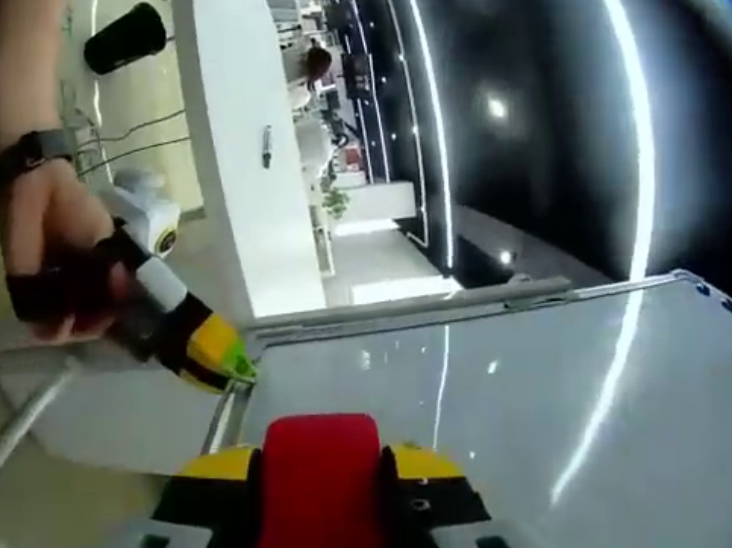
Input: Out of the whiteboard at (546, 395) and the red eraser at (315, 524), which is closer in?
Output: The red eraser
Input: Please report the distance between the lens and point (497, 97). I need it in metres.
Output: 2.750 m
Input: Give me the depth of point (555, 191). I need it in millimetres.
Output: 2375 mm
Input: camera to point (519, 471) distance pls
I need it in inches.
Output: 4.2 in
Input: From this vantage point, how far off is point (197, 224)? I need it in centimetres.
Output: 28.0 cm
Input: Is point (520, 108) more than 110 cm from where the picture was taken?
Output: Yes
